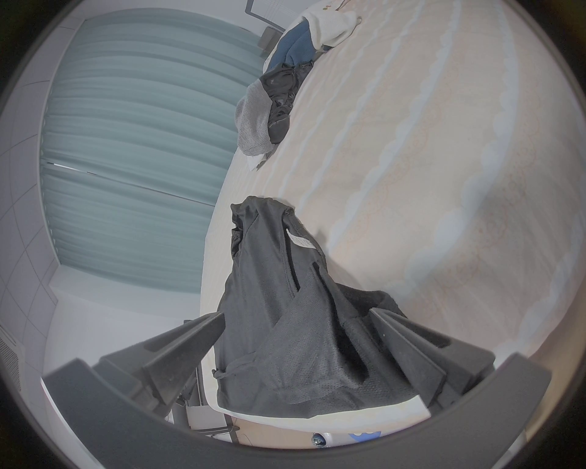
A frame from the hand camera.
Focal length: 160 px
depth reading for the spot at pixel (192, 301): 7.1 feet.
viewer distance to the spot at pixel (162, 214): 4.8 feet.
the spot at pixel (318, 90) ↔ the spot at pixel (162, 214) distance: 6.4 feet.
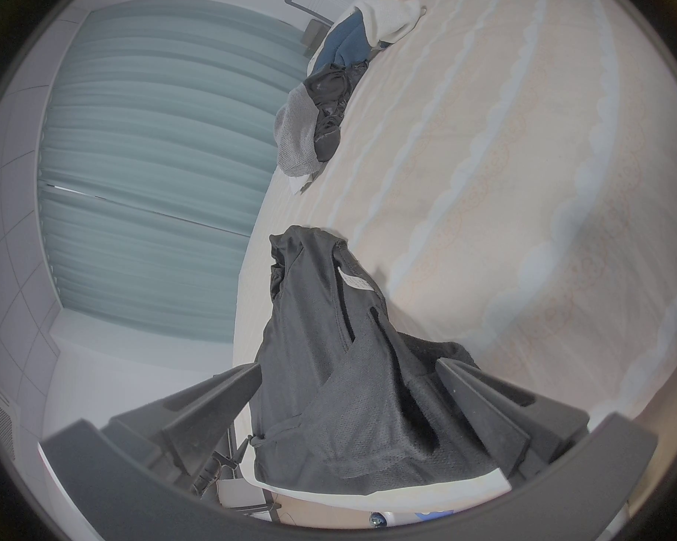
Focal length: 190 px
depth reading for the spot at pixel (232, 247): 5.4 feet.
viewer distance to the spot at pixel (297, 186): 1.3 feet.
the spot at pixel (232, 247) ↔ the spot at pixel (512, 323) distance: 6.3 feet.
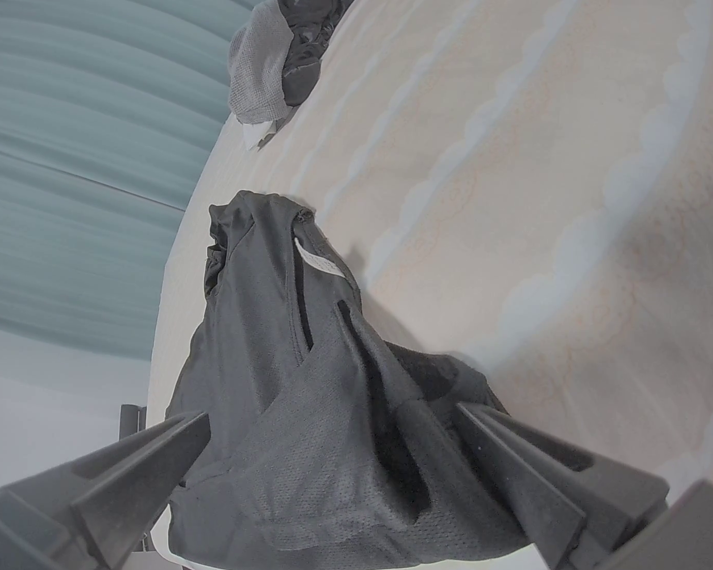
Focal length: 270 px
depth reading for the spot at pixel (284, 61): 0.9 feet.
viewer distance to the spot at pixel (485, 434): 0.2 feet.
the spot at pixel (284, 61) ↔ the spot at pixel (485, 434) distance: 1.4 feet.
